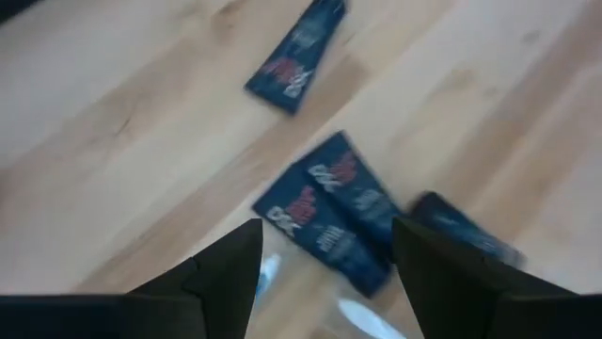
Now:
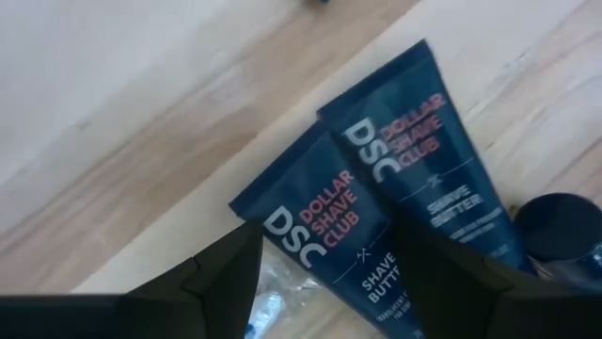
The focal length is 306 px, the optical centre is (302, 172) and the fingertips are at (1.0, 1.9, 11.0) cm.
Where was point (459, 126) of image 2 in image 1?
[362, 165]
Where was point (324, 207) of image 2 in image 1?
[298, 205]
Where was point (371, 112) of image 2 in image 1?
[322, 160]
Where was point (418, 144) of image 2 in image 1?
[346, 174]
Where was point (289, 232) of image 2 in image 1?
[280, 218]
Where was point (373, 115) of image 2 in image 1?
[321, 162]
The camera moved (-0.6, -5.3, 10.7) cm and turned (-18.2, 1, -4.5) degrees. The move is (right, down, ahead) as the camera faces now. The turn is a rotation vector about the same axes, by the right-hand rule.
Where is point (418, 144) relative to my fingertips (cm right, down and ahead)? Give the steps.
Same point in image 1: (346, 174)
Lens distortion: small
With the camera's turn undone = (346, 174) rotated by (18.2, -1, 4.5) degrees = (346, 77)
Parallax in x = 346 - 418 = -72 px
Pixels from centre = 346 - 302 = 44 px
Depth = (focal length * move right - pixels from centre * move ahead) / parallax = (306 * (-0.6) - 44 * 10.7) / (-72) = (-183.6 - 470.8) / (-72) = -654.4 / (-72) = 9.1 cm
Right of the camera = (x - centre x) * depth / focal length = (418 - 302) * 9.1 / 306 = 3.4 cm
Down from the camera = (y - centre y) * depth / focal length = (144 - 172) * 9.1 / 306 = -0.8 cm
Offset = (right, down, depth) - fingertips = (3.4, -0.8, 9.1) - (1.0, 1.9, 11.0) = (2.4, -2.7, -1.9) cm
Is that point where the fingertips would close? no
